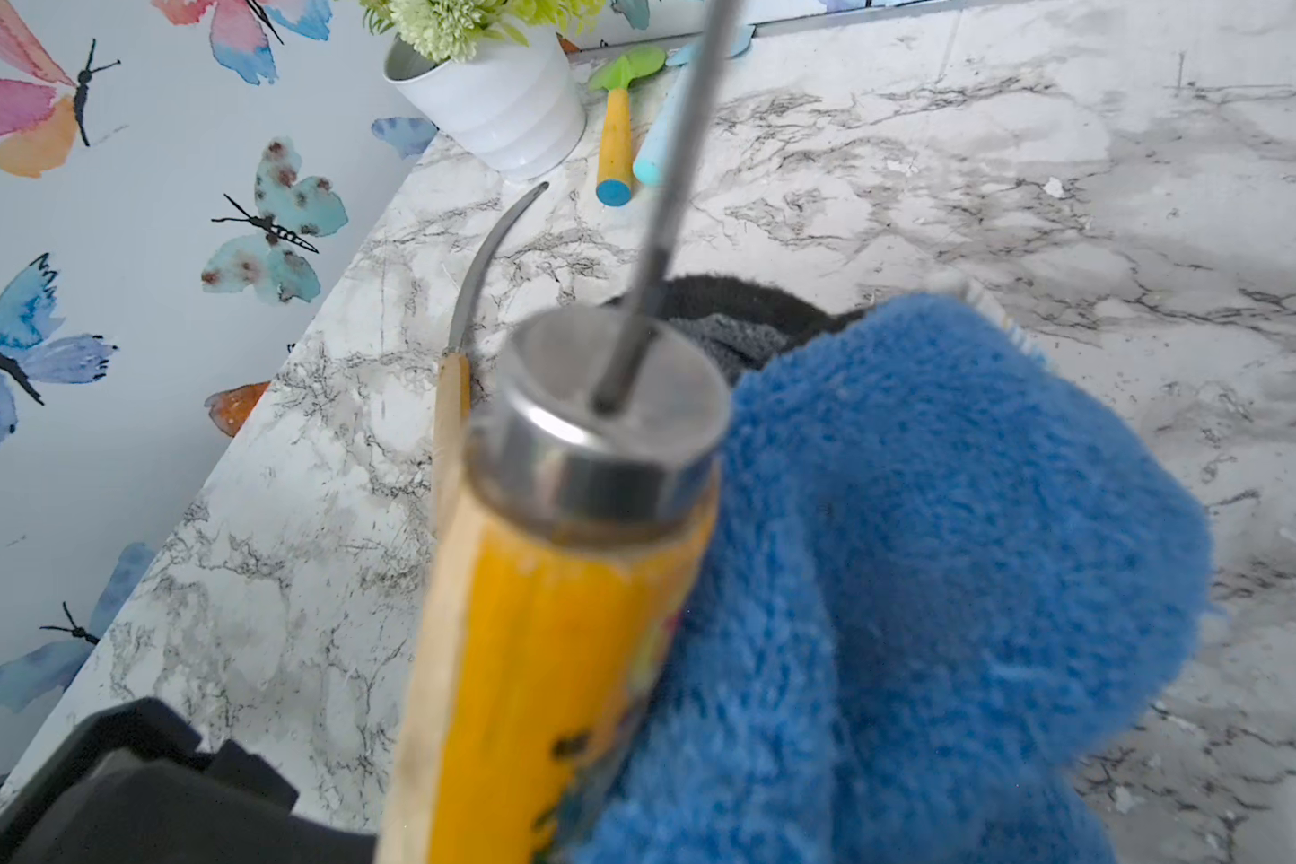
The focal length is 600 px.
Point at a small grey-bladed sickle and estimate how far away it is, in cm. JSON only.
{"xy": [508, 218], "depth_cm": 50.1}
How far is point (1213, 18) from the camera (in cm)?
32.0
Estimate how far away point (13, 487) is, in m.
0.46
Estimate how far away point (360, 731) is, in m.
0.33
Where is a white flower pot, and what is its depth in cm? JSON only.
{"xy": [508, 106], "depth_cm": 45.0}
